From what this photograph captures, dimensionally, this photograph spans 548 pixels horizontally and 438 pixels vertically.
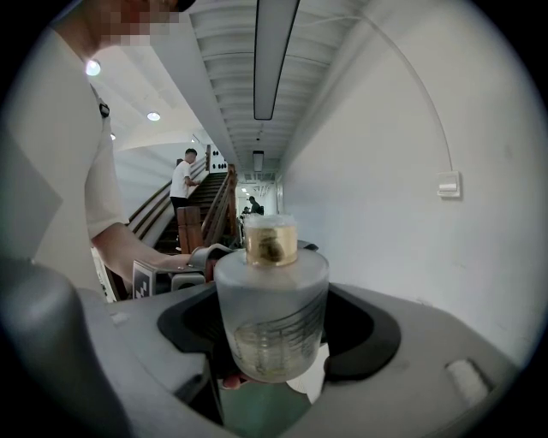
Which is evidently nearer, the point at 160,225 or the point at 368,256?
the point at 368,256

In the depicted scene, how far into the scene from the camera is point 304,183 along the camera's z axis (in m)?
1.758

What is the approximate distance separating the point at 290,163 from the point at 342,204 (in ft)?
5.800

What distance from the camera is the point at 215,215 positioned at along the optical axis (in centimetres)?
183.6

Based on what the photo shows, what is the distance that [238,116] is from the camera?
62.42 inches

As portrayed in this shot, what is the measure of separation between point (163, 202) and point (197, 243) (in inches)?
85.40

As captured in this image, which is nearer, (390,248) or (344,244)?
(390,248)

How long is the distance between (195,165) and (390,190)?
4.993m

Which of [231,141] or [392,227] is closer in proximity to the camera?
[392,227]

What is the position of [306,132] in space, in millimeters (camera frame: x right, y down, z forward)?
(427, -1106, 1486)

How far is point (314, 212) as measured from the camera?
1472 millimetres

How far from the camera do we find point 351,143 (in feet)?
2.452

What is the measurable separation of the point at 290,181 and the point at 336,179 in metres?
1.578

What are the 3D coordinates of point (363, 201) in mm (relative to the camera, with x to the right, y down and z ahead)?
(555, -97, 710)

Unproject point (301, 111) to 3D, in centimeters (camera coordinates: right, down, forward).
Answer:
(38.4, -146.4, 148.8)

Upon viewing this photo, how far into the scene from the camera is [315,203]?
143.4 centimetres

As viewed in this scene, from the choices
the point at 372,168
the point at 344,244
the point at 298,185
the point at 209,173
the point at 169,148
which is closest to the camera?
the point at 372,168

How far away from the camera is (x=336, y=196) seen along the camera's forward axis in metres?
1.005

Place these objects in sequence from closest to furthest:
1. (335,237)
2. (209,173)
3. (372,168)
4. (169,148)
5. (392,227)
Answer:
(392,227) → (372,168) → (335,237) → (169,148) → (209,173)

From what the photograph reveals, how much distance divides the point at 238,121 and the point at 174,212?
7.759 ft

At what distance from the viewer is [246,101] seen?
128.8 cm

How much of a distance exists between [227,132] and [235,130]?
0.151 meters

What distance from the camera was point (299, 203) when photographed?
79.96 inches
